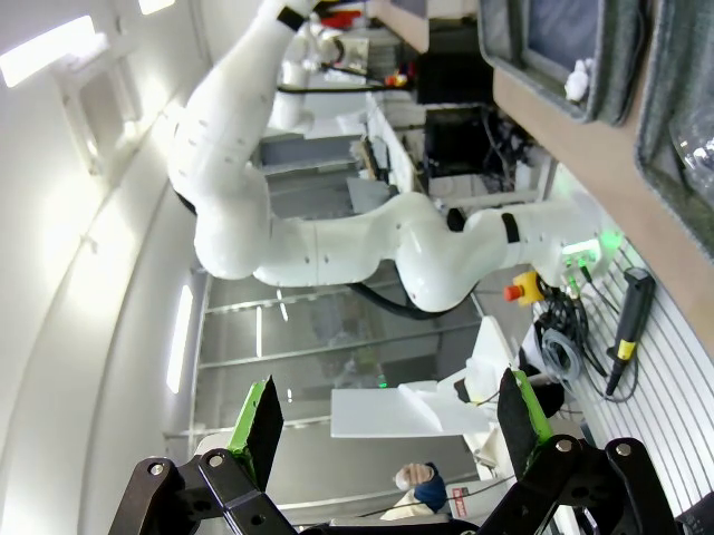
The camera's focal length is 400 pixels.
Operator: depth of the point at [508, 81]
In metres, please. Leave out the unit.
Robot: 0.7
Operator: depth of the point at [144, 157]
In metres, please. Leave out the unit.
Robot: 2.8
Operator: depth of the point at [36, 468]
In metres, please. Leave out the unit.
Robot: 1.3
